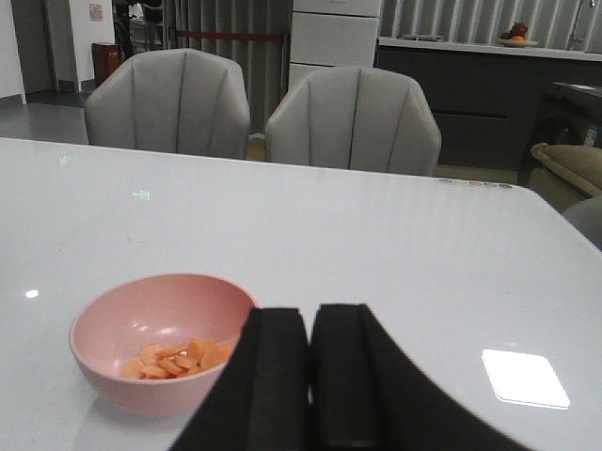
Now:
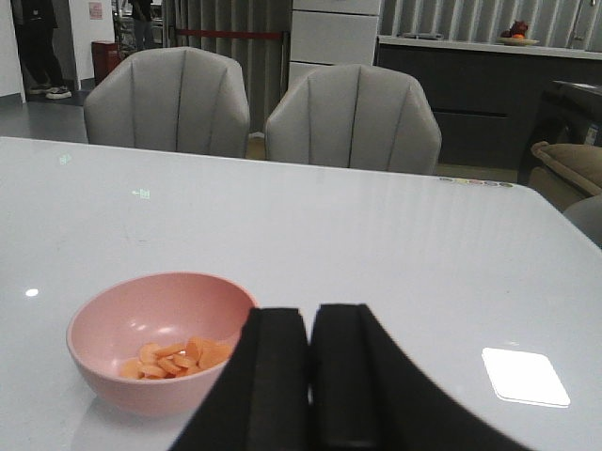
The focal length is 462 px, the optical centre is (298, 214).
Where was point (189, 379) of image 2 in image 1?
[190, 379]
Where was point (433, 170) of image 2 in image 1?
[432, 171]
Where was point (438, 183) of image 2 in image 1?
[438, 184]
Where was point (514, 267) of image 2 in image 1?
[514, 268]
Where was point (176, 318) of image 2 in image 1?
[177, 318]
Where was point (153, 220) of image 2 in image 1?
[154, 221]
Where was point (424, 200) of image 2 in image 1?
[424, 201]
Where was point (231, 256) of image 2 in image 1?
[232, 258]
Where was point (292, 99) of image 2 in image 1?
[292, 100]
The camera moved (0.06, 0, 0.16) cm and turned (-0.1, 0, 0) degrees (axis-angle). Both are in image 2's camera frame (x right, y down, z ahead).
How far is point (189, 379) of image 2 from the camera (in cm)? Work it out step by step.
Match in image 1: (190, 379)
Lens distortion: small
Corrected for the turn = (190, 379) rotated by (0.1, 0, 0) degrees = (190, 378)
Shift in x = 190 - 189 = 1 px, too small to triangulate
Depth ≈ 29.1 cm
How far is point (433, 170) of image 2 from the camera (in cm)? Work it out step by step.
Match in image 1: (432, 171)
Lens distortion: small
Corrected for the turn = (432, 171) rotated by (0.1, 0, 0) degrees = (432, 170)
Shift in x = 432 - 433 = -1 px, too small to triangulate
Depth ≈ 124.6 cm
